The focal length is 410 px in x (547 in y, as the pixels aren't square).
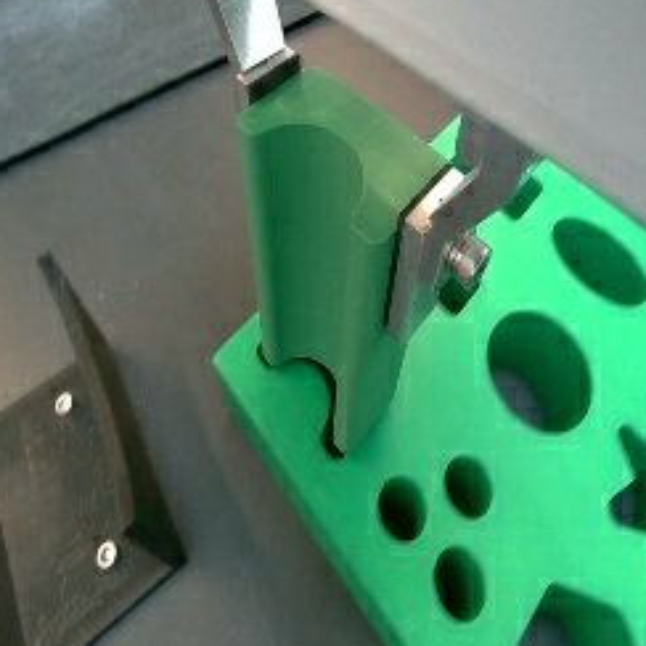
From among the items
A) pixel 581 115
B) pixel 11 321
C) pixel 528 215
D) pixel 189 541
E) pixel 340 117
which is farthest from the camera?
pixel 11 321

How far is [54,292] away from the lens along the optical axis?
20.6cm

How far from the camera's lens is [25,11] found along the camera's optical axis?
0.321 metres

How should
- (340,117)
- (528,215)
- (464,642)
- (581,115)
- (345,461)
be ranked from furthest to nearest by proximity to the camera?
(528,215), (345,461), (464,642), (340,117), (581,115)

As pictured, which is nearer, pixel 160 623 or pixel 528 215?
pixel 160 623

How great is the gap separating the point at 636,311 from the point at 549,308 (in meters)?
0.048

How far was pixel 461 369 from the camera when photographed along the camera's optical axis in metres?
0.210

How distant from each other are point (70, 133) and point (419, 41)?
0.362 meters

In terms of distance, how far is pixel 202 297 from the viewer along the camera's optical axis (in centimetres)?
28.5

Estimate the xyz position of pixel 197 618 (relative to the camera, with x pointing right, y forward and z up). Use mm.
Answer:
(-64, 208, -113)

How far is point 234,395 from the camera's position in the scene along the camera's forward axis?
0.675 ft

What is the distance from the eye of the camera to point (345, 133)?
129 millimetres

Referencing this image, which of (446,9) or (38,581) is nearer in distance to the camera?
(446,9)

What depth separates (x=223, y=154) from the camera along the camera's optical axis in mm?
340

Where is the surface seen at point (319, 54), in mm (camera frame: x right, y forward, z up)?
(-4, 395, 194)

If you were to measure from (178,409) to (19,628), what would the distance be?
0.354 ft

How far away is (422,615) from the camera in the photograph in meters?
0.166

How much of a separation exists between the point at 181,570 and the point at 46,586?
66mm

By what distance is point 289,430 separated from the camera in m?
0.196

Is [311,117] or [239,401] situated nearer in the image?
[311,117]

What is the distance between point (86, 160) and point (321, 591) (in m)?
0.309

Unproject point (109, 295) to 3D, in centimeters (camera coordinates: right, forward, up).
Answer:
(-14.8, 28.4, 1.5)

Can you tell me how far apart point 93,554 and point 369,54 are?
1.235 ft
